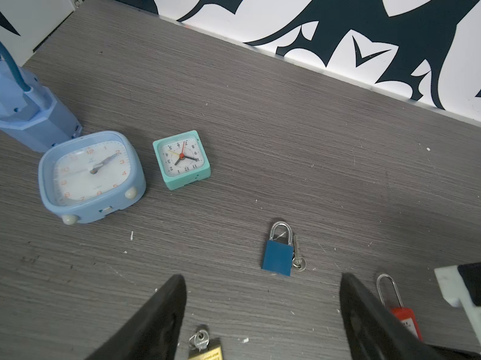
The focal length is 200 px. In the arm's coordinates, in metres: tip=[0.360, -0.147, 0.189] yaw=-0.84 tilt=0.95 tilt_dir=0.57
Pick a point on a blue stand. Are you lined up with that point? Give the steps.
Blue stand: at (21, 106)
Spot straight below the gripper: (229, 284)
Gap right in the picture ≈ -0.227 m
Gap up in the picture ≈ 0.155 m
Picture right, in the arm's axes = (cos(yaw), sin(yaw)) = (cos(-0.84), sin(-0.84)) = (0.667, -0.745)
Picture up, in the arm's axes = (-sin(yaw), cos(yaw)) = (0.745, 0.667)
Move = gap right * picture right + gap up * picture up = -0.227 * (0.667, -0.745) + 0.155 * (0.745, 0.667) = (-0.036, 0.273) m
New position = tip + move = (0.360, -0.147) + (-0.036, 0.273) = (0.324, 0.126) m
Distance to move = sqrt((-0.036)^2 + 0.273^2) = 0.275 m
Lined up (within 0.02 m)? 0.275 >= 0.02, so no
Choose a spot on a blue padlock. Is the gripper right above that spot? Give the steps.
Blue padlock: at (276, 257)
Spot straight below the gripper: (229, 284)
Gap right in the picture ≈ 0.058 m
Gap up in the picture ≈ 0.027 m
Picture right, in the arm's axes = (cos(yaw), sin(yaw)) = (cos(-0.84), sin(-0.84)) = (0.667, -0.745)
Picture up, in the arm's axes = (-sin(yaw), cos(yaw)) = (0.745, 0.667)
Move = gap right * picture right + gap up * picture up = 0.058 * (0.667, -0.745) + 0.027 * (0.745, 0.667) = (0.059, -0.025) m
New position = tip + move = (0.360, -0.147) + (0.059, -0.025) = (0.419, -0.172) m
Distance to move = sqrt(0.059^2 + (-0.025)^2) = 0.064 m
Lined up (within 0.02 m)? 0.064 >= 0.02, so no
